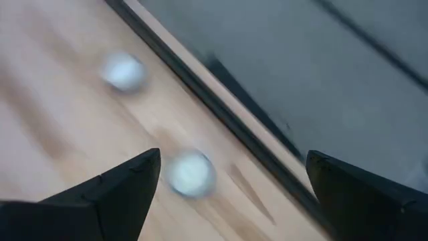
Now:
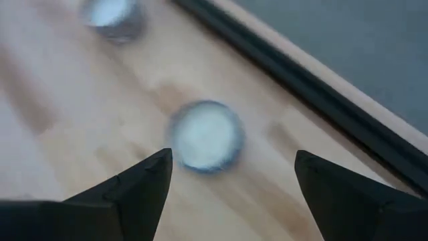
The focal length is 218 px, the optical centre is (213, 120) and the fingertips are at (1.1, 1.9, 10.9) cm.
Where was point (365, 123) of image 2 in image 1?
[283, 170]
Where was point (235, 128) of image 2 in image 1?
[209, 169]
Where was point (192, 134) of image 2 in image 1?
[182, 171]
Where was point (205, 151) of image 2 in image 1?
[189, 182]
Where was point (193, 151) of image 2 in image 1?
[183, 183]
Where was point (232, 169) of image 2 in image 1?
[207, 196]
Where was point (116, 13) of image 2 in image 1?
[127, 75]
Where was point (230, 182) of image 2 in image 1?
[206, 204]
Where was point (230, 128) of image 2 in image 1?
[206, 169]
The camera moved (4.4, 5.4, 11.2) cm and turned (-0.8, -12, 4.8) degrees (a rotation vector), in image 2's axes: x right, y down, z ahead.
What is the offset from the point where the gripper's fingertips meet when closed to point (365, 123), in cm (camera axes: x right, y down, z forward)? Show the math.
Match in image 1: (283, 170)
Lens distortion: small
Without the rotation = (283, 170) rotated by (0.8, 12, -4.8) degrees = (342, 163)
Shift in y = 163 - 123 = 40 px
Pixels from centre = 163 - 120 = 43 px
Depth = (focal length × move down - pixels from centre × move ahead) / shift = (218 × 5.4 - 43 × 11.2) / 40 = (1177.2 - 481.6) / 40 = 695.6 / 40 = 17.4 cm
Right of the camera ≈ 12.3 cm
Down from the camera ≈ 0.2 cm
From the fingertips = (right, down, depth) - fingertips = (12.3, 0.2, 17.4) - (1.1, 1.9, 10.9) = (11.2, -1.7, 6.5) cm
Between the fingers? no
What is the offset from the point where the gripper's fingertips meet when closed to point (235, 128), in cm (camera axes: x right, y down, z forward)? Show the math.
Match in image 1: (209, 169)
Lens distortion: small
Without the rotation = (209, 169) rotated by (0.8, 12, -4.8) degrees = (259, 165)
Shift in y = 165 - 128 = 37 px
Pixels from centre = 165 - 120 = 45 px
Depth = (focal length × move down - pixels from centre × move ahead) / shift = (218 × 5.4 - 45 × 11.2) / 37 = (1177.2 - 504) / 37 = 673.2 / 37 = 18.2 cm
Right of the camera = (x - centre x) × depth / focal length = (235 - 213) × 18.2 / 218 = 1.8 cm
Down from the camera = (y - centre y) × depth / focal length = (128 - 120) × 18.2 / 218 = 0.7 cm
From the fingertips = (right, down, depth) - fingertips = (1.8, 0.7, 18.2) - (1.1, 1.9, 10.9) = (0.7, -1.2, 7.3) cm
Between the fingers? no
